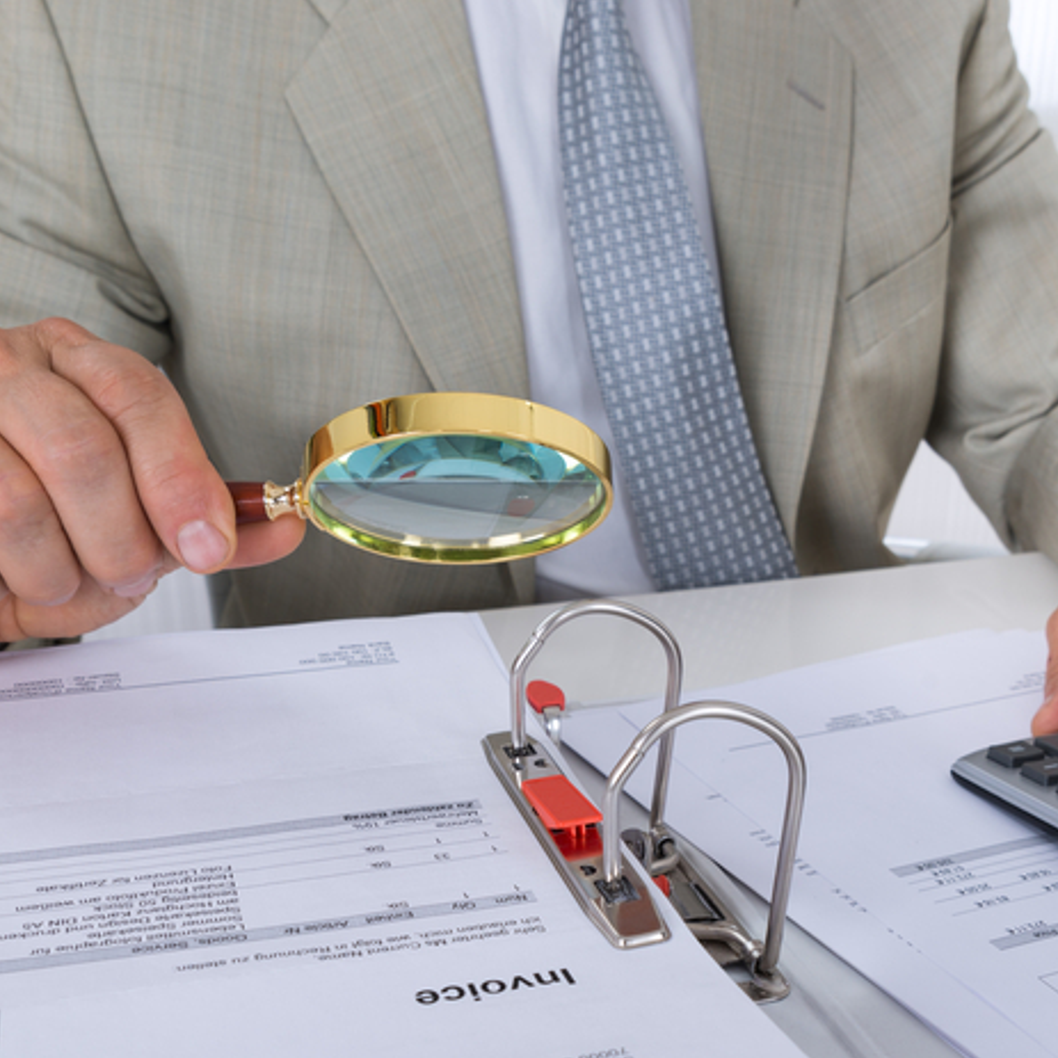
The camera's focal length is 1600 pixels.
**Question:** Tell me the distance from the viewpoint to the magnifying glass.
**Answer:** About 46.4cm.

